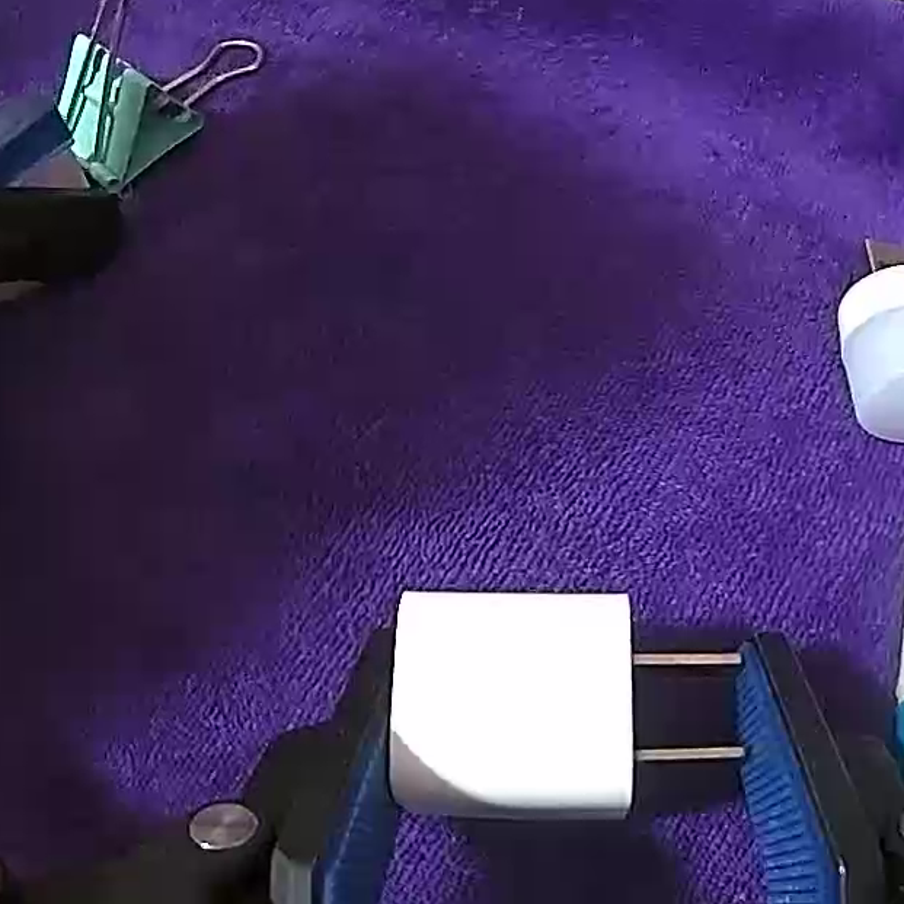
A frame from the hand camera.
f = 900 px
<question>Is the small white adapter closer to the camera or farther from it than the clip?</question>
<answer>closer</answer>
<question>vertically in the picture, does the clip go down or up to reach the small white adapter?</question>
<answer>down</answer>
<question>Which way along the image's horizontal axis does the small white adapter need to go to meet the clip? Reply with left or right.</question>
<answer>left</answer>
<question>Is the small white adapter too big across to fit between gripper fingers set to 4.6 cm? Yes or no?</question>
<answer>no</answer>
